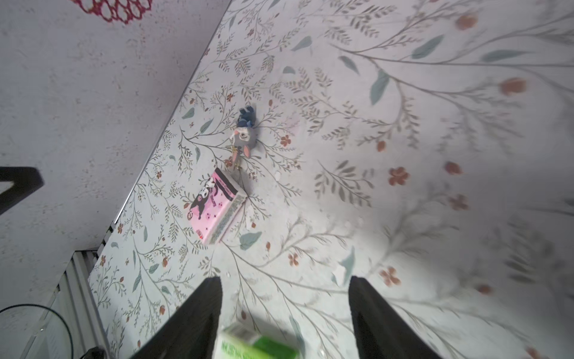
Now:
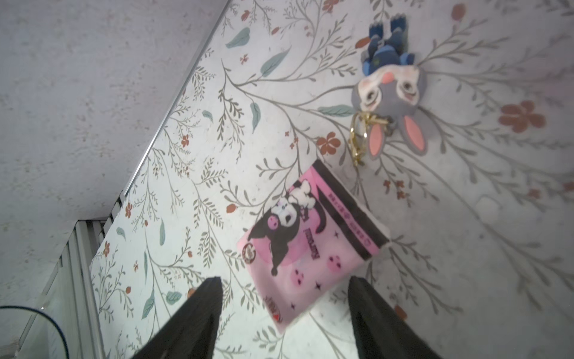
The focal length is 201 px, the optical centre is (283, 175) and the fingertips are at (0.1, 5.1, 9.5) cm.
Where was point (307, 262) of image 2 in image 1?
[211, 208]
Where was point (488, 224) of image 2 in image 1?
[277, 181]
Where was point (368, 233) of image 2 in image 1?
[231, 189]
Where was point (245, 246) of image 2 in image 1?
[188, 214]
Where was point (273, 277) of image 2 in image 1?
[199, 221]
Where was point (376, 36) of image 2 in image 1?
[241, 114]
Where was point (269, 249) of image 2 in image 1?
[197, 209]
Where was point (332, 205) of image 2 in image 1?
[220, 183]
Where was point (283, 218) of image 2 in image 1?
[203, 195]
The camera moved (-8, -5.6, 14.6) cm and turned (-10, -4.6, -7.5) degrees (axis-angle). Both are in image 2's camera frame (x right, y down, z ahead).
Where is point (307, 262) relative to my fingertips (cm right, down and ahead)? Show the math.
Match in image 1: (211, 208)
Lens distortion: small
With the camera's turn undone = (211, 208) rotated by (10, 4.6, 7.5) degrees = (228, 164)
Disparity in y = 164 − 262 = -98 px
Pixels from centre = 164 − 175 = -11 px
Depth = (focal length × move down − pixels from centre × move ahead) / disparity = (201 × (-5.6) − (-11) × 14.6) / (-98) = (-1125.6 − (-160.6)) / (-98) = -965 / (-98) = 9.8 cm
Right of the camera ≈ 1.2 cm
Down from the camera ≈ 4.0 cm
From the fingertips = (right, down, depth) − fingertips = (1.2, 4.0, 9.8) − (0.1, 5.1, 9.5) = (1.1, -1.1, 0.3) cm
Would the fingertips close on that exact spot? maybe
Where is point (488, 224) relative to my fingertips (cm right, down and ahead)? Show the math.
Match in image 1: (277, 181)
Lens distortion: small
With the camera's turn undone = (277, 181) rotated by (10, 4.6, 7.5) degrees = (295, 146)
Disparity in x = 295 − 488 = -193 px
Pixels from centre = 295 − 283 = 12 px
Depth = (focal length × move right − pixels from centre × move ahead) / disparity = (201 × (-8) − 12 × 14.6) / (-193) = (-1608 − 175.2) / (-193) = -1783.2 / (-193) = 9.2 cm
Right of the camera = (x − centre x) × depth / focal length = (488 − 283) × 9.2 / 201 = 9.4 cm
Down from the camera = (y − centre y) × depth / focal length = (224 − 175) × 9.2 / 201 = 2.2 cm
From the fingertips = (right, down, depth) − fingertips = (9.4, 2.2, 9.2) − (0.1, 5.1, 9.5) = (9.3, -2.9, -0.3) cm
Would the fingertips close on that exact spot? no
